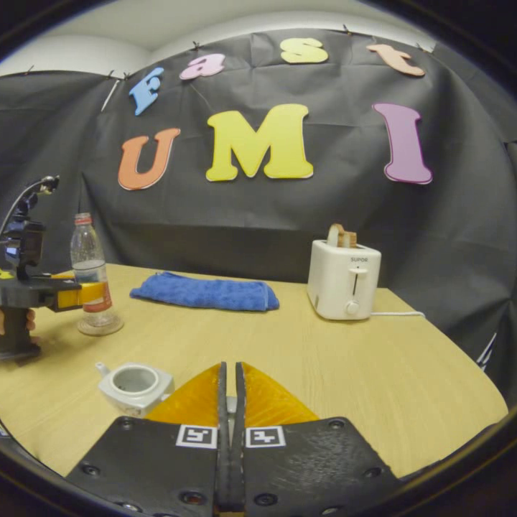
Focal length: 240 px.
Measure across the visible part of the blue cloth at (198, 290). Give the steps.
Real size ≈ 35.0 cm
Endpoints: (141, 285), (276, 299)
Apparent size = √((276 - 141)² + (299 - 285)²) = 136 px
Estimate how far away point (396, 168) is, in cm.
46.6
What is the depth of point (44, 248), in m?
1.03
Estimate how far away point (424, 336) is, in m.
0.35
